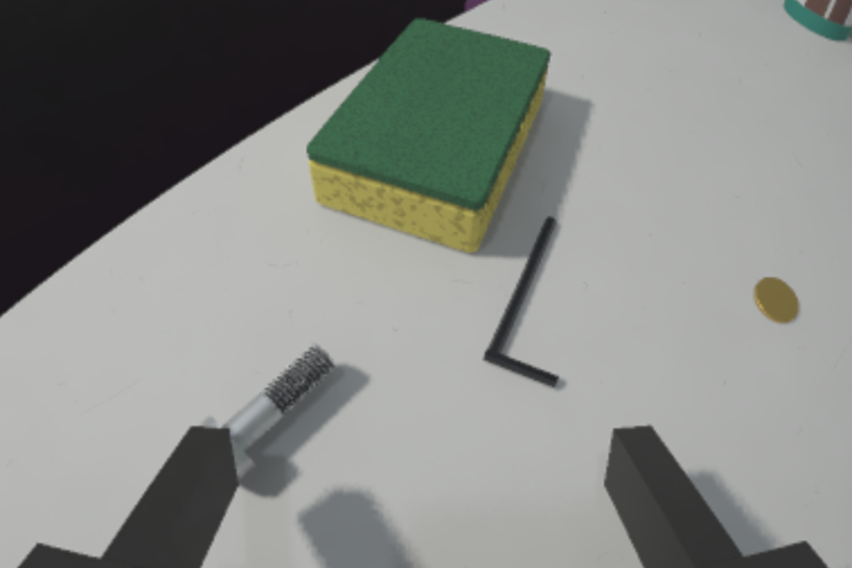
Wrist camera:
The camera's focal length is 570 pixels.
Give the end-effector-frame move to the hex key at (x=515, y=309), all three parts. Travel 3.0 centimeters to the right, 1.6 centimeters up and 6.1 centimeters forward.
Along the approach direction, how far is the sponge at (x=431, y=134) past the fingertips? About 8.8 centimeters.
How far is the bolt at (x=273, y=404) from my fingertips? 4.8 centimeters.
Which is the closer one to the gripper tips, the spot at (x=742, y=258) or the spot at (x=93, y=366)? The spot at (x=93, y=366) is nearest.
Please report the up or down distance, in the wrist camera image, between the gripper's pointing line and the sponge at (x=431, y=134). Shift 7.1 centimeters up to line up.
